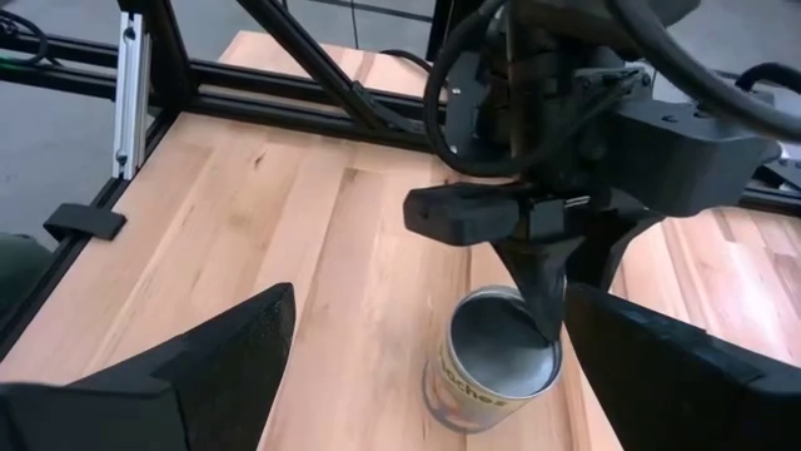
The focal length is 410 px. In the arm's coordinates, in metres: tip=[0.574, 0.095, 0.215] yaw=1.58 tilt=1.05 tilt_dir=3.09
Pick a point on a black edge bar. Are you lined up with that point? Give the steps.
Black edge bar: at (273, 18)
Going straight down, the gripper lands: below the picture
Gap right in the picture ≈ -0.117 m
Gap up in the picture ≈ 0.319 m
Picture right, in the arm's axes = (cos(yaw), sin(yaw)) = (cos(1.58), sin(1.58)) = (-0.009, 1.000)
Picture up, in the arm's axes = (-sin(yaw), cos(yaw)) = (-1.000, -0.009)
Move = gap right * picture right + gap up * picture up = -0.117 * (-0.009, 1.000) + 0.319 * (-1.000, -0.009) = (-0.318, -0.120) m
New position = tip + move = (0.574, 0.095) + (-0.318, -0.120) = (0.256, -0.025) m
Distance to move = sqrt((-0.318)^2 + (-0.120)^2) = 0.340 m
Lined up (within 0.02 m)? 0.340 >= 0.02, so no
